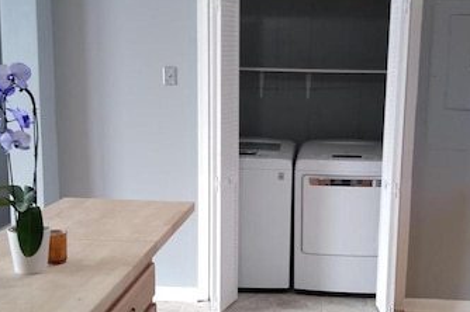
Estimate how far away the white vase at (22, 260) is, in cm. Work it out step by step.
Endpoints: (15, 231), (15, 273)
Physical size ~ 11.5 cm
Apparent size = 273 - 231 = 42 px
Focal length ~ 690 px
Depth = focal length * physical size / apparent size = 690 * 11.5 / 42 = 188.9 cm
